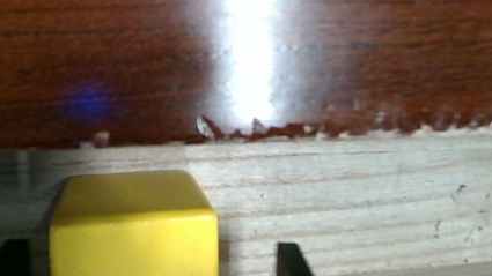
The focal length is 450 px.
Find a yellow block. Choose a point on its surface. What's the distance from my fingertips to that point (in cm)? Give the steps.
Where the fingertips would meet: at (157, 255), depth ≈ 16.4 cm
Yellow block: at (133, 236), depth ≈ 13.3 cm
Forward = object depth - fingertip depth = 13.3 - 16.4 = -3.1 cm
Right of the fingertips ≈ -0.5 cm
Down from the fingertips ≈ -1.7 cm
Distance = √(forward² + right² + down²) = √((-3.1)² + (-0.5)² + (-1.7)²) = 3.6 cm
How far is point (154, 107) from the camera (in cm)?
9.1
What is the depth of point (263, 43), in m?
0.095
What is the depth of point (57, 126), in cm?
8.9
